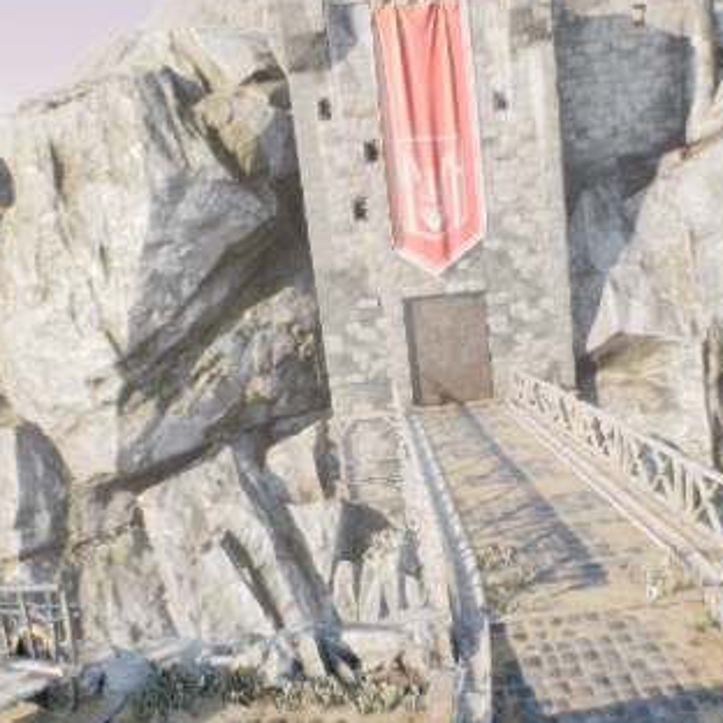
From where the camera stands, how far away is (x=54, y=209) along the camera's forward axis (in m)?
28.5

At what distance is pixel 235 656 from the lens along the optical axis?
29.7 feet

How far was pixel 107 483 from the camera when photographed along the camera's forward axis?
90.8 ft

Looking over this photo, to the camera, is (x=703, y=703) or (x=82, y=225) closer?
(x=703, y=703)

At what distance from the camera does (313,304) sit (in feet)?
94.9

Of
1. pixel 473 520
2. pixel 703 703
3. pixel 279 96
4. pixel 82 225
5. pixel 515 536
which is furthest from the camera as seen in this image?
pixel 279 96

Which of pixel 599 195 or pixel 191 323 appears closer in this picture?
pixel 191 323

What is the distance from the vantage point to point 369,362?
27383mm

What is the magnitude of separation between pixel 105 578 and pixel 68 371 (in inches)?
300

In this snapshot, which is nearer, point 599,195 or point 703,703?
point 703,703

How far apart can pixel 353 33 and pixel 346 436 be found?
45.1 ft

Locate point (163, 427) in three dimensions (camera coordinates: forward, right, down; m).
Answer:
(27.09, -7.17, 2.53)

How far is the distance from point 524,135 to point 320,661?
22071 mm

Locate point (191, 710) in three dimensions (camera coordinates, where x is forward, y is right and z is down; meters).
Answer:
(8.13, -1.96, 4.01)

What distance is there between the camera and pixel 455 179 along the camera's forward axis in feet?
87.4

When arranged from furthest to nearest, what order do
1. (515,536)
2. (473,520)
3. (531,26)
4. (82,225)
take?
(82,225) → (531,26) → (473,520) → (515,536)

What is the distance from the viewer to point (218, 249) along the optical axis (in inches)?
1092

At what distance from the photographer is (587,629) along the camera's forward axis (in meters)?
9.16

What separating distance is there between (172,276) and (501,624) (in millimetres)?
20556

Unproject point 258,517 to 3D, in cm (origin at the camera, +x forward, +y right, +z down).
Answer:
(2618, -368, 569)

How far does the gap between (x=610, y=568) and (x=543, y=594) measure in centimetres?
130

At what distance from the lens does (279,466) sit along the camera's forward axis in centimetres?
2830

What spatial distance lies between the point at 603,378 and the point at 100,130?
20.6 meters
